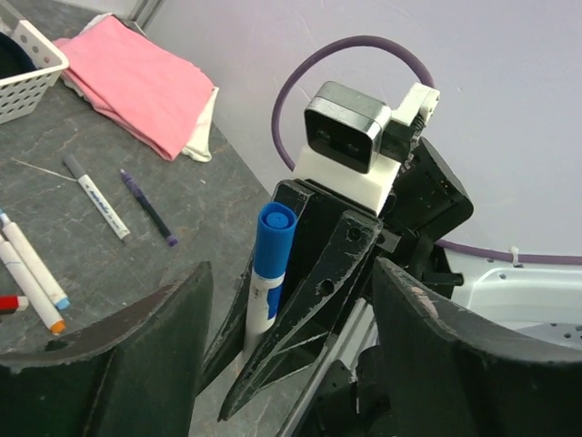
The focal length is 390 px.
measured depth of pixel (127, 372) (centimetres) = 7.3
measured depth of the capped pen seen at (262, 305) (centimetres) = 18.7
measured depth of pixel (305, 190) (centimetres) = 22.5
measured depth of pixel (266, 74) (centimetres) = 73.8
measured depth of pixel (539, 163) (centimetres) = 59.6
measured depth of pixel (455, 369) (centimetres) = 7.2
